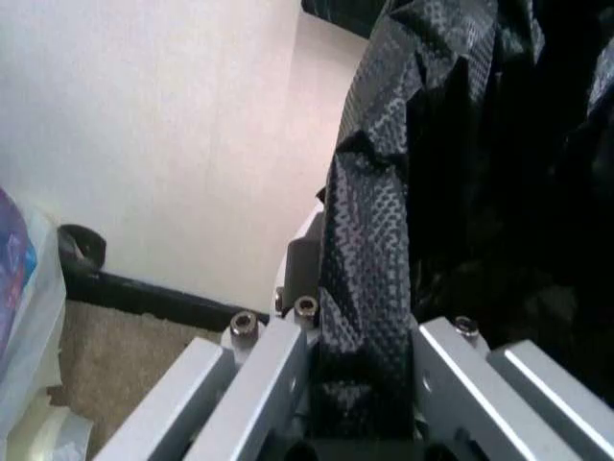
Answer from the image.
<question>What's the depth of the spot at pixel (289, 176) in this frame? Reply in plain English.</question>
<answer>From where the picture was taken, the spot at pixel (289, 176) is about 40.5cm away.</answer>
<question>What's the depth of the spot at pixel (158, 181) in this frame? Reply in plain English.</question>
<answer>From where the picture was taken, the spot at pixel (158, 181) is about 40.3cm away.</answer>
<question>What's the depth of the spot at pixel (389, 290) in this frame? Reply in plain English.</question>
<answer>From where the picture was taken, the spot at pixel (389, 290) is about 8.7cm away.</answer>
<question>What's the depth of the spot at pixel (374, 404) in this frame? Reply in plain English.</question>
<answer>From where the picture was taken, the spot at pixel (374, 404) is about 8.5cm away.</answer>
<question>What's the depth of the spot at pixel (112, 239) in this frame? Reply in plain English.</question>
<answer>From where the picture was taken, the spot at pixel (112, 239) is about 44.4cm away.</answer>
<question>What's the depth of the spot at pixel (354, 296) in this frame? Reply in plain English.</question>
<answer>From where the picture was taken, the spot at pixel (354, 296) is about 8.7cm away.</answer>
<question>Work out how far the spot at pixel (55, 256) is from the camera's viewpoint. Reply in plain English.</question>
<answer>From the lens, the spot at pixel (55, 256) is about 39.5cm away.</answer>
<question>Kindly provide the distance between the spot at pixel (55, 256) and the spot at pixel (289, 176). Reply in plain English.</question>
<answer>The distance separating the spot at pixel (55, 256) and the spot at pixel (289, 176) is roughly 31.2cm.</answer>
